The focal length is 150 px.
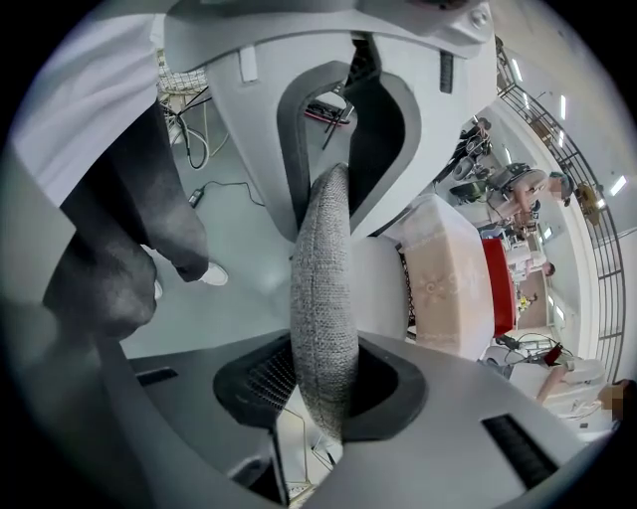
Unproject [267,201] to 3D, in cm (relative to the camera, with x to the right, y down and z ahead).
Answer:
(-2.7, -2.6, 6.9)

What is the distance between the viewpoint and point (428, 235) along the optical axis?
45.9 cm

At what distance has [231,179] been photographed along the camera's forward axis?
2.832 feet

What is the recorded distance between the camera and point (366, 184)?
6.5 centimetres

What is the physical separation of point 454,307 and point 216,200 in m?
1.251

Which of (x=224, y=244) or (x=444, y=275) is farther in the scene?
(x=224, y=244)

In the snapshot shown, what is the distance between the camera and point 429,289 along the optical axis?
0.436 m

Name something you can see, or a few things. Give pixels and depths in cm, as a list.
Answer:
- backrest (323,289): 7.1 cm

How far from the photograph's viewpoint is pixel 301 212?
7.5 cm

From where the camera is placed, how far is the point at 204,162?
822mm

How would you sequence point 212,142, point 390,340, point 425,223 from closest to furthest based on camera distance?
point 390,340, point 425,223, point 212,142

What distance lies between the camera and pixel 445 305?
1.223ft

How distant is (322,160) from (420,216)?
43.66 inches

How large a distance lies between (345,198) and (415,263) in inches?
21.78

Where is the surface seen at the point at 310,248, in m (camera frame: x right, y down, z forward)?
(-0.006, -0.003, 0.077)

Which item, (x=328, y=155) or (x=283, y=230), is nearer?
(x=283, y=230)

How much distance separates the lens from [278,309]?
2.596ft

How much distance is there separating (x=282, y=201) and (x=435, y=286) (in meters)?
0.542
